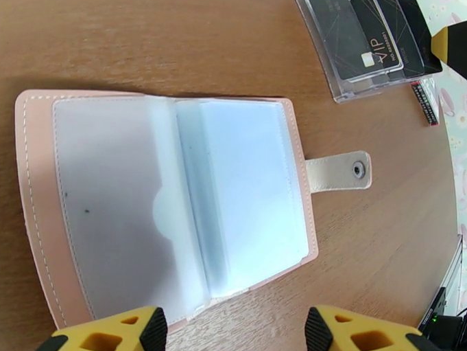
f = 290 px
Project the fingertip-to-black VIP credit card at <343, 34> vector onto the approach axis: how long is it, in centimeters? Answer in a sentence.

The approach-axis offset between the TCP and the black VIP credit card at <343, 34> is 16.5 centimeters.

Project the fingertip-to-pink card holder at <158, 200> vector onto the approach axis: how long is it, in centimeters? Answer in a sentence.

The approach-axis offset between the TCP and the pink card holder is 4.0 centimeters.

To get my fingers lined up with the black VIP credit card at <343, 34>, which way and how far do I move sideways, in centimeters? Answer in a sentence.

The horizontal offset in the image from the tool tip to the black VIP credit card at <343, 34> is 7.8 centimeters to the right.

Is the robot's tool lined up with the pink card holder, allowing 2 centimeters of error? Yes or no?

No

need the TCP aimed at the black VIP credit card at <343, 34>, camera frame up or down? Answer in a sentence.

Per the wrist feed, pointing the jaws at the black VIP credit card at <343, 34> needs a move up.

